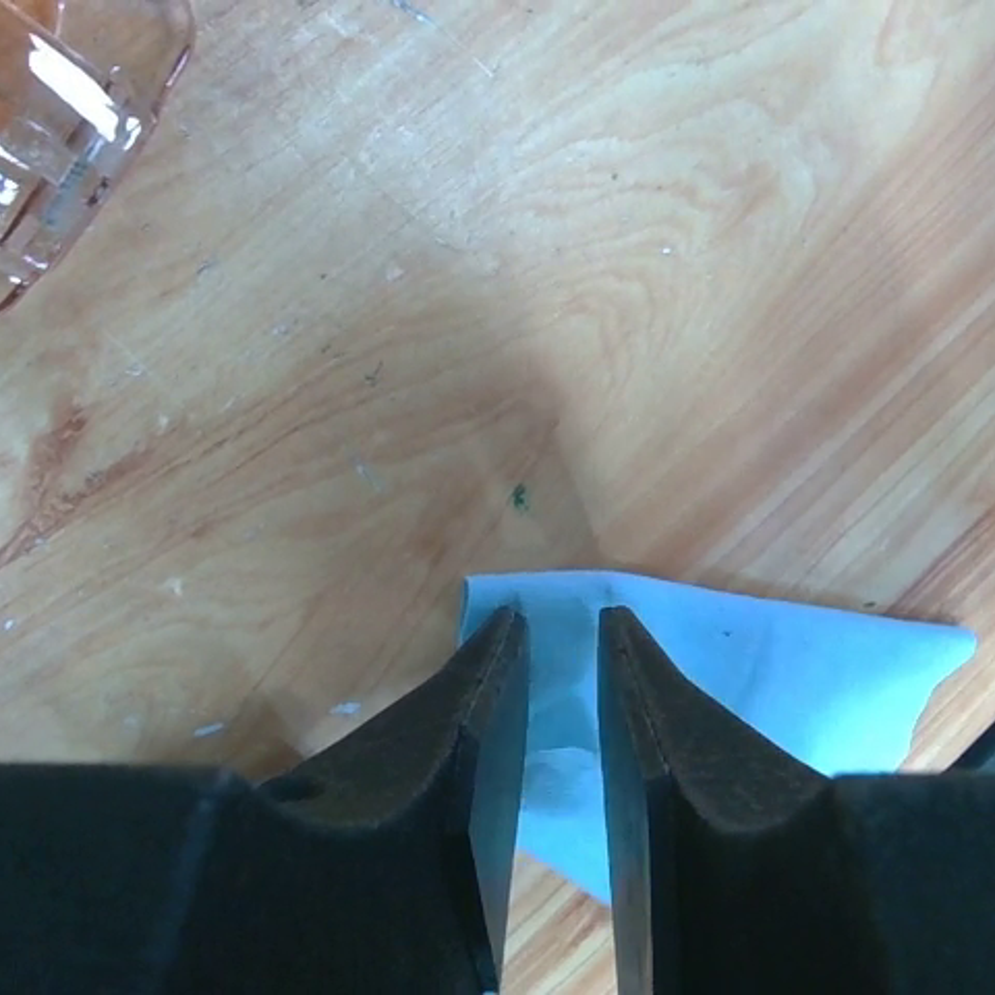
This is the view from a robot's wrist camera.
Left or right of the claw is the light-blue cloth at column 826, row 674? right
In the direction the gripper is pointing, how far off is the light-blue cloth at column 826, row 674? 0.016 m
